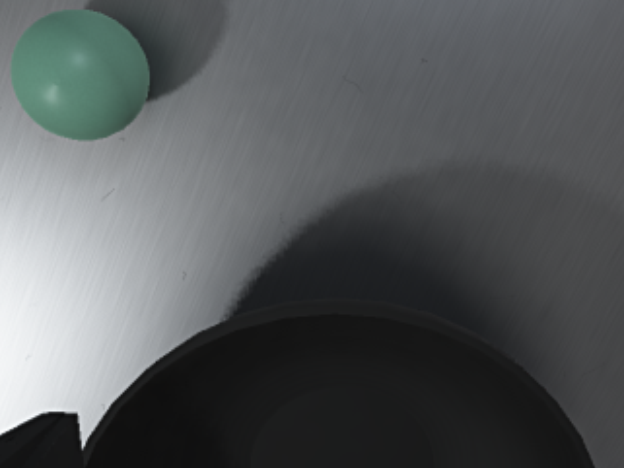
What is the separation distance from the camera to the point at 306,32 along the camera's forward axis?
0.274 meters

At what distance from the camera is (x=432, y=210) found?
28.9cm

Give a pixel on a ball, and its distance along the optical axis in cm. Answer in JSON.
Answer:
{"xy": [80, 74], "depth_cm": 24.2}

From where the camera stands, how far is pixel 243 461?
0.320 m

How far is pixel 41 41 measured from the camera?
243mm

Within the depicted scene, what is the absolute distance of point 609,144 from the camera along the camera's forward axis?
277mm

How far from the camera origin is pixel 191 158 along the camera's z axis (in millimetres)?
290
